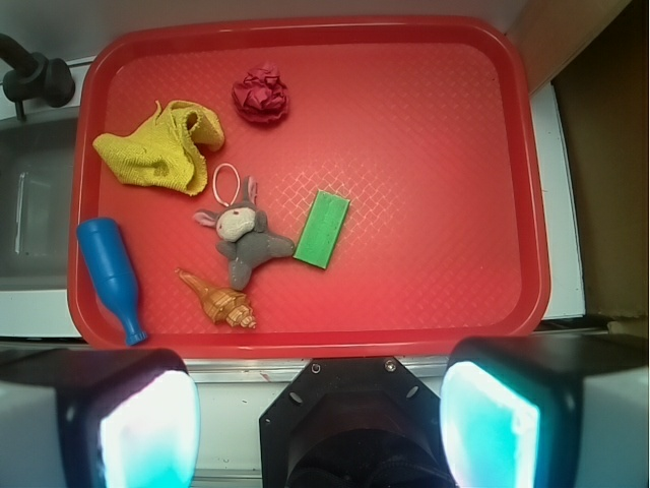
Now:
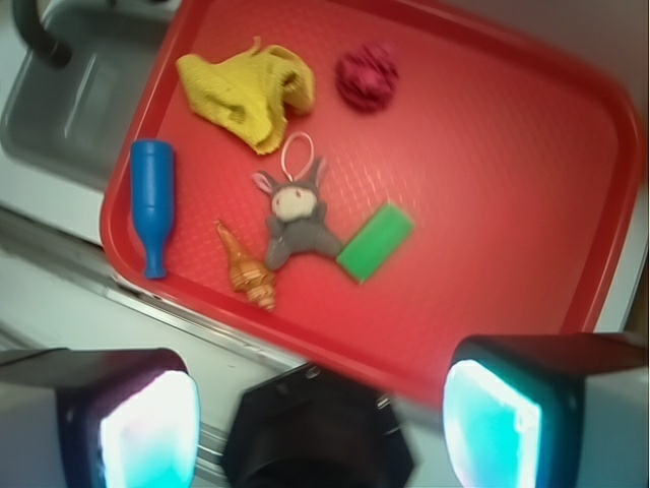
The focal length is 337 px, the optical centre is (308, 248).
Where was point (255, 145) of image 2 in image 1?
[185, 189]
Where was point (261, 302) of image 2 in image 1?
[242, 323]
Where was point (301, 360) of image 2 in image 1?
[302, 363]
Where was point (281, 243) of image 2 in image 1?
[239, 262]
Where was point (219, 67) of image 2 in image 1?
[133, 136]
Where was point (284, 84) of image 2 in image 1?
[190, 126]
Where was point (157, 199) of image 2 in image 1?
[115, 269]
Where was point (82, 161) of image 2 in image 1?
[39, 266]
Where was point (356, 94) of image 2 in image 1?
[257, 113]
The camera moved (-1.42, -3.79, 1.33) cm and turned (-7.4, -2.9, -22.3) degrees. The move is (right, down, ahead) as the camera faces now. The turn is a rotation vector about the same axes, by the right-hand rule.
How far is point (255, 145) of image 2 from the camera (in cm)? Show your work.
In image 1: (185, 189)
Lens distortion: small
Without the rotation = (185, 189) rotated by (7.4, 2.9, 22.3) degrees = (240, 104)
Parallax in y = 104 - 145 = -41 px
Pixels from centre = 104 - 248 = -144 px
Depth = (focal length * move down - pixels from centre * move ahead) / parallax = (337 * (-3.79) - (-144) * 1.33) / (-41) = (-1277.23 - (-191.52)) / (-41) = -1085.71 / (-41) = 26.5 cm
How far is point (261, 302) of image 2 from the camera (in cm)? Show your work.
In image 1: (242, 323)
Lens distortion: small
Without the rotation = (242, 323) rotated by (7.4, 2.9, 22.3) degrees = (245, 252)
Parallax in y = 252 - 302 = -50 px
Pixels from centre = 252 - 248 = 4 px
Depth = (focal length * move down - pixels from centre * move ahead) / parallax = (337 * (-3.79) - 4 * 1.33) / (-50) = (-1277.23 - 5.32) / (-50) = -1282.55 / (-50) = 25.7 cm
